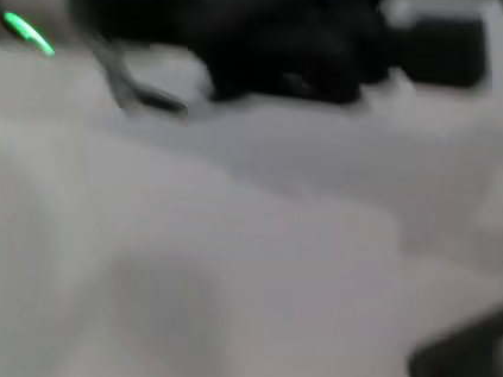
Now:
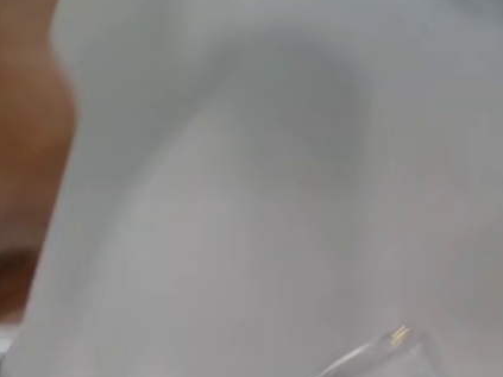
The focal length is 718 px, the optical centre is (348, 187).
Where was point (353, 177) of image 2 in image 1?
out of view
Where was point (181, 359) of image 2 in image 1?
out of view
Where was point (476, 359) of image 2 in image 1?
out of view
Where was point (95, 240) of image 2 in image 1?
out of view
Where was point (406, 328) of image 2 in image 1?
out of view
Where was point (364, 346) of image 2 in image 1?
out of view
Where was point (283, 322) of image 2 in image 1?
out of view
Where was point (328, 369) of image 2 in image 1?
out of view
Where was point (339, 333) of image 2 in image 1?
out of view
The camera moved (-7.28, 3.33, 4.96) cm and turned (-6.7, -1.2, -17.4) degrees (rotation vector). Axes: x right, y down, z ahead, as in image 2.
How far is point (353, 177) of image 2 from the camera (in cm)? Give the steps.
Same point in image 1: out of view, so can't triangulate
Depth: about 29.0 cm
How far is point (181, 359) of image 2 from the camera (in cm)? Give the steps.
Same point in image 1: out of view, so can't triangulate
Depth: about 25.2 cm
